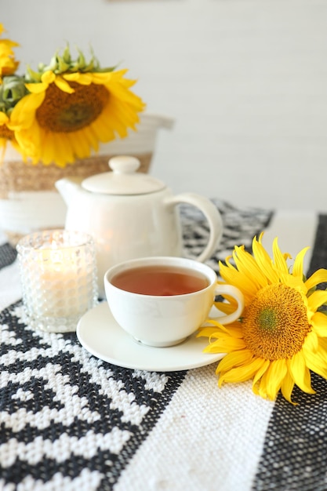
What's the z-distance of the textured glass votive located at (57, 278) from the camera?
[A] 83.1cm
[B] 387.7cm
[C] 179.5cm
A

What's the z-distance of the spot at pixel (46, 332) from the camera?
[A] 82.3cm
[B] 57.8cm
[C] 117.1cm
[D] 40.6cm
A

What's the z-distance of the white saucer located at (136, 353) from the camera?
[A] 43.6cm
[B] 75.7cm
B

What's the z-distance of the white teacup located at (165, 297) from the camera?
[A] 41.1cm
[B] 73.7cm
B

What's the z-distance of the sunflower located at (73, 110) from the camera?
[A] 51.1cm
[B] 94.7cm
B

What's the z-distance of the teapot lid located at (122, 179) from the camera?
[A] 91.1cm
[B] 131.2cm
A

